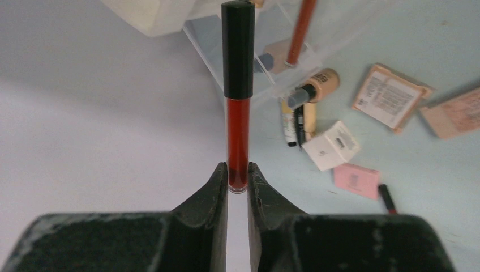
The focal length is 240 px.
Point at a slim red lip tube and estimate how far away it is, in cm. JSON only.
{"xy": [232, 12], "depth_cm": 9.0}
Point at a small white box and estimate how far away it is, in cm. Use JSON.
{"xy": [332, 148], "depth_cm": 36.3}
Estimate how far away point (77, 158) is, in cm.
45.2
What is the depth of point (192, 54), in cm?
57.5
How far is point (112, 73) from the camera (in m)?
0.479
